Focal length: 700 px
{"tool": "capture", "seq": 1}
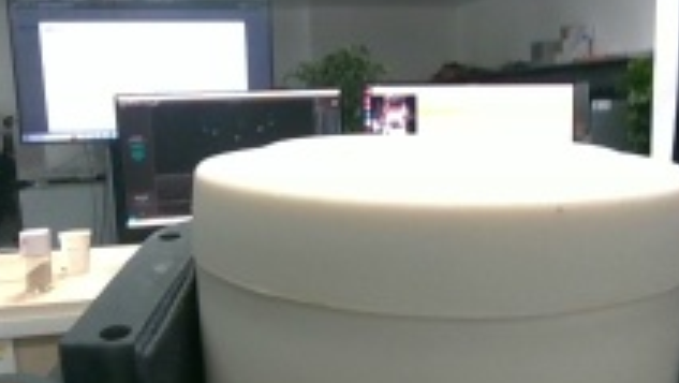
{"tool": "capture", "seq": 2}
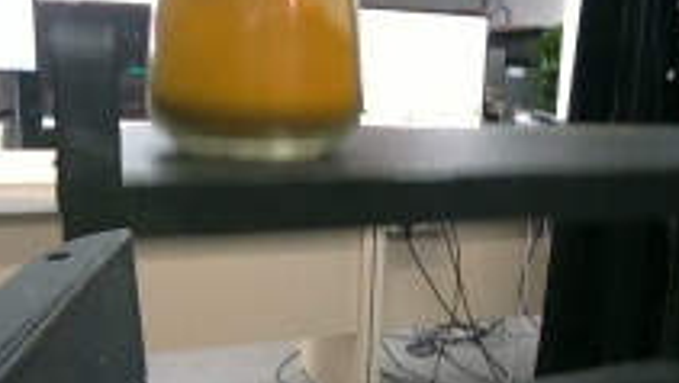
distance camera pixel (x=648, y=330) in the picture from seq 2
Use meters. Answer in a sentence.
Pixel (x=648, y=330) in the picture from seq 2 has a depth from the camera of 1.42 m.

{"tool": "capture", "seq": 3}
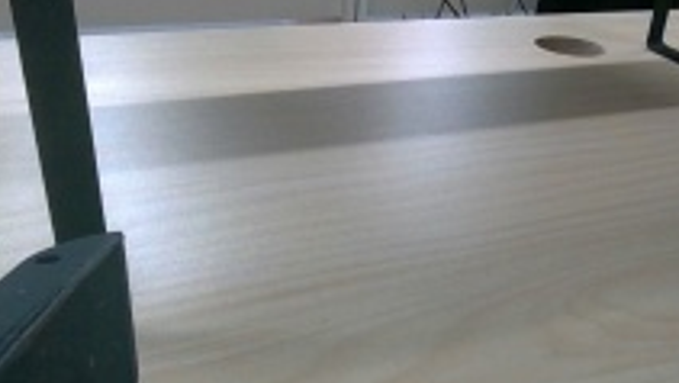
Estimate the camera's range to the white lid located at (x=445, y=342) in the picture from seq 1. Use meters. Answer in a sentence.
Relative to the camera, the white lid located at (x=445, y=342) in the picture from seq 1 sits at a depth of 0.06 m.

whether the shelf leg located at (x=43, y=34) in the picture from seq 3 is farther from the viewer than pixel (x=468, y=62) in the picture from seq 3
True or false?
false

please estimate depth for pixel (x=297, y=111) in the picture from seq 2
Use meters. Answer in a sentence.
The distance between the lens and pixel (x=297, y=111) in the picture from seq 2 is 0.19 m.

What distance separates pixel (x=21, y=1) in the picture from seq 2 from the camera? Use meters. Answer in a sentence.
From the look of it, pixel (x=21, y=1) in the picture from seq 2 is 3.22 m from the camera.

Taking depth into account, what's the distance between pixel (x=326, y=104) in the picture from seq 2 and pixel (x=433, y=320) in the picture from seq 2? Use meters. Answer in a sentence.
The 3D distance between pixel (x=326, y=104) in the picture from seq 2 and pixel (x=433, y=320) in the picture from seq 2 comes to 1.64 m.

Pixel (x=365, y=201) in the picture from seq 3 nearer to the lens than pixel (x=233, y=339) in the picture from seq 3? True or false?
false

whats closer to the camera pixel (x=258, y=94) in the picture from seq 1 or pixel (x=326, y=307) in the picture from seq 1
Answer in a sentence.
Measured from the camera, the closer of pixel (x=258, y=94) in the picture from seq 1 and pixel (x=326, y=307) in the picture from seq 1 is pixel (x=326, y=307) in the picture from seq 1.

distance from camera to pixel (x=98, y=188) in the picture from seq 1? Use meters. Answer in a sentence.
Looking through the camera, pixel (x=98, y=188) in the picture from seq 1 is about 3.60 m away.

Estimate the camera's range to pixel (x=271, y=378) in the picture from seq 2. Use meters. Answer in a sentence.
The camera sees pixel (x=271, y=378) in the picture from seq 2 at a depth of 2.21 m.

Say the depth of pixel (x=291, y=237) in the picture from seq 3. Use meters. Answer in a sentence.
The depth of pixel (x=291, y=237) in the picture from seq 3 is 0.21 m.

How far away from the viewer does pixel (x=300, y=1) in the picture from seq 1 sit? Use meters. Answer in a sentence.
The distance between the lens and pixel (x=300, y=1) in the picture from seq 1 is 5.11 m.

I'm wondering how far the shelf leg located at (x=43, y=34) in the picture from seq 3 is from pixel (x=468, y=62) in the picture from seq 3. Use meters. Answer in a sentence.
Measured in 3D, the distance from pixel (x=468, y=62) in the picture from seq 3 to the shelf leg located at (x=43, y=34) in the picture from seq 3 is 0.28 m.

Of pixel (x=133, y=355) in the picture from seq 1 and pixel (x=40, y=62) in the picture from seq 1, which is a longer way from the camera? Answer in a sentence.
Between pixel (x=133, y=355) in the picture from seq 1 and pixel (x=40, y=62) in the picture from seq 1, the object deeper in the scene is pixel (x=40, y=62) in the picture from seq 1.

